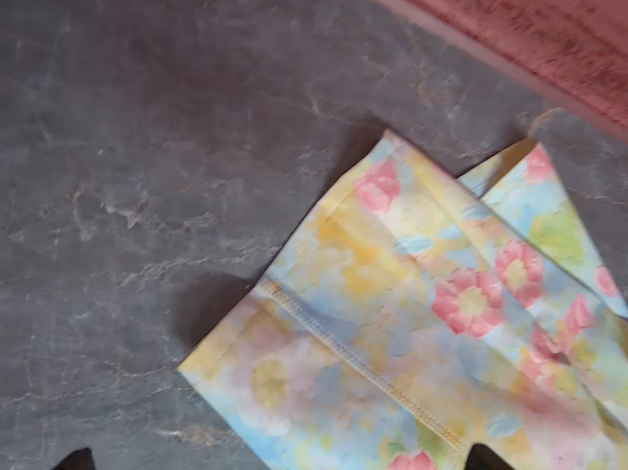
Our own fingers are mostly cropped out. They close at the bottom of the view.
What distance along the pointing axis separates the jaws from the cloth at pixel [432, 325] in cm? No need to be exact.
Answer:
approx. 15 cm
How far across, left or right, is the cloth from the jaws in cm? No need to be exact.
Answer:
11 cm right
